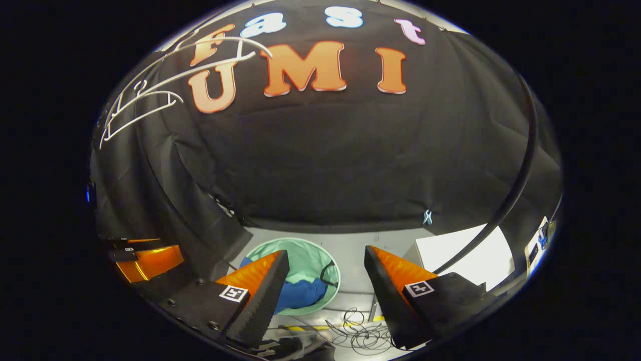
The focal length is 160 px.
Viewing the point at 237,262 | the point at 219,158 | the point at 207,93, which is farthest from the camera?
the point at 237,262

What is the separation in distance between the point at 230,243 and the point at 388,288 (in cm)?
142.1

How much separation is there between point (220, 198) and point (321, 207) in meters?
0.790

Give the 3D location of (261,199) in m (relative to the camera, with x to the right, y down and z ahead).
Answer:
(-0.413, 0.120, 1.033)

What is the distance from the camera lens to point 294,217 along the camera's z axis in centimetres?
113.4

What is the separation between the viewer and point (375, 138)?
0.720 m

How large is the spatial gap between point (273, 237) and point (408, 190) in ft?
3.638

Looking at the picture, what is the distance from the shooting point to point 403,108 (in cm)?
60.4

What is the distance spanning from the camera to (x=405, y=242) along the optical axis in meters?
0.980

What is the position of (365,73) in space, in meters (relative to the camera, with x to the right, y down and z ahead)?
(0.190, -0.544, 0.519)

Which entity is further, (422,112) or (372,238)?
(372,238)

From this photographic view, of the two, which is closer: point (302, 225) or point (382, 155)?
point (382, 155)

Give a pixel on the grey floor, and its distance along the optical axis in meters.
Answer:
[358,264], 0.912 meters

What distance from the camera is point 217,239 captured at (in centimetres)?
104.1

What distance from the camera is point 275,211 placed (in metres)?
1.107

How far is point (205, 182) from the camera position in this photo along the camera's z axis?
2.966 ft

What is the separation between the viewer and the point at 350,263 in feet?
3.036

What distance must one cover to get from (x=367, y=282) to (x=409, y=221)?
60.6cm
